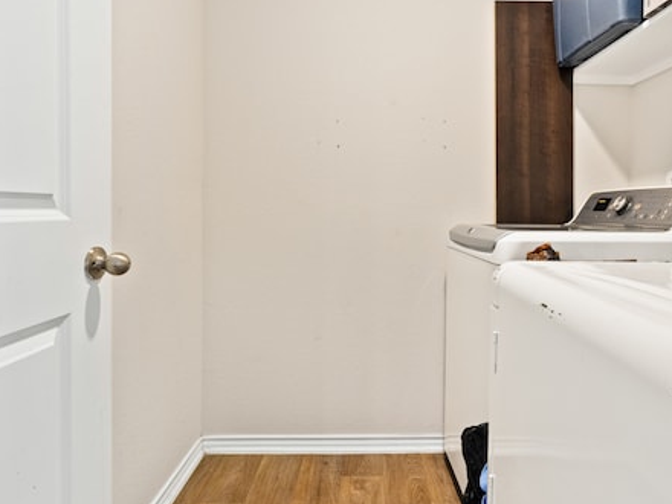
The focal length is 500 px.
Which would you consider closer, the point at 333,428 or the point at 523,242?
the point at 523,242

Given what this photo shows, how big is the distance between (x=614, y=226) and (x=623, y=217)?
42mm

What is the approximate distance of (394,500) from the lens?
5.50ft

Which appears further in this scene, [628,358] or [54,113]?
[54,113]

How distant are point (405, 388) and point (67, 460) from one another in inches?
54.3

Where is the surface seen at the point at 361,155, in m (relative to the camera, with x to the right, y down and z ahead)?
(0.11, -0.39, 2.00)

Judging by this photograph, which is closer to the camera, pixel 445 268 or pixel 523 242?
pixel 523 242

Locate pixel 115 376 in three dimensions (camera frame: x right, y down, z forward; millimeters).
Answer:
(-574, 326, 1387)

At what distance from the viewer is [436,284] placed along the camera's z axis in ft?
6.55

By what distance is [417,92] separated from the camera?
1.97m

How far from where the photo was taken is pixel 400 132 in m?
1.98

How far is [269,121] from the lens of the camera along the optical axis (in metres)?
2.01

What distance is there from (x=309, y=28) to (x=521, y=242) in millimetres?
1315

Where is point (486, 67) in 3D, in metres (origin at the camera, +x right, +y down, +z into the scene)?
(0.61, -0.75, 1.95)

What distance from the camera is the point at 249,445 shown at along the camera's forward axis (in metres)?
2.06

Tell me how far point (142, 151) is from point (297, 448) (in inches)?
50.0

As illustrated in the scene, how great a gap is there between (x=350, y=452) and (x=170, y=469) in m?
0.67

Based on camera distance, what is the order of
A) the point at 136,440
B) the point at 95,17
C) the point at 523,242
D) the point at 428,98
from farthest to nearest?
the point at 428,98 → the point at 136,440 → the point at 523,242 → the point at 95,17

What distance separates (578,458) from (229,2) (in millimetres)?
2024

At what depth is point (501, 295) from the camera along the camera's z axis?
2.64 ft

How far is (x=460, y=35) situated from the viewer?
6.39 feet

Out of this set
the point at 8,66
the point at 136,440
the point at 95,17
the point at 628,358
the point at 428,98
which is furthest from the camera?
the point at 428,98

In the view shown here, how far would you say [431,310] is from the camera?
6.57 ft
